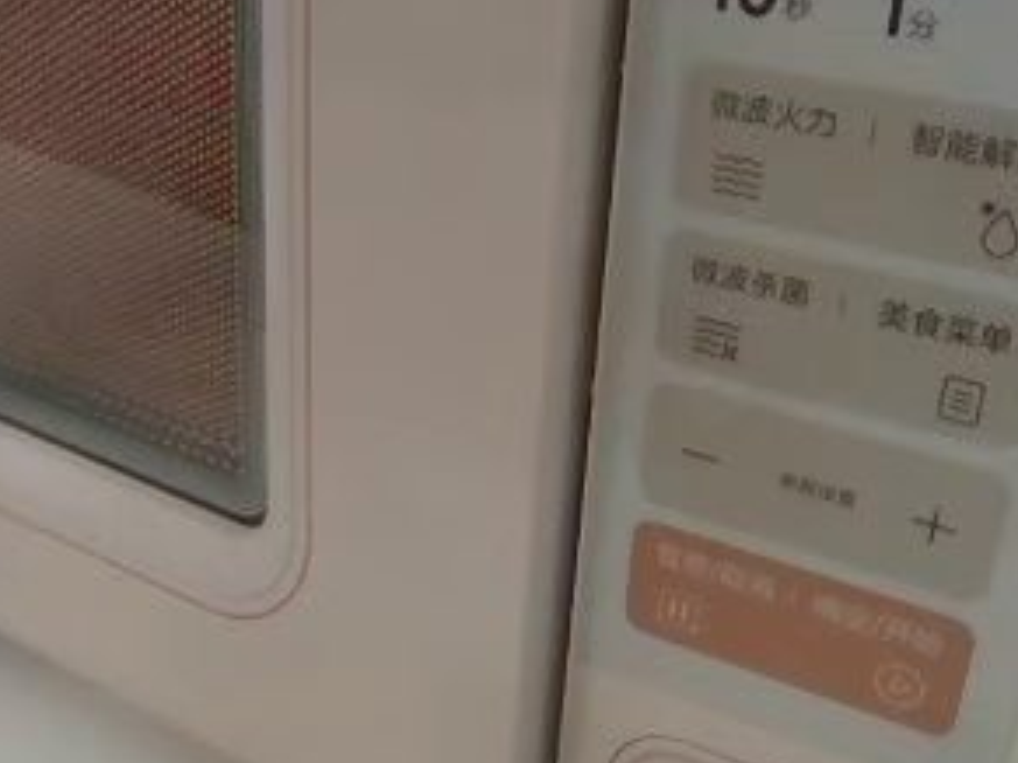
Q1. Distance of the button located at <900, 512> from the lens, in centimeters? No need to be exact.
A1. 22cm

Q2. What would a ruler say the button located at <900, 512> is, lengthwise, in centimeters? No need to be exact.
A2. 6cm

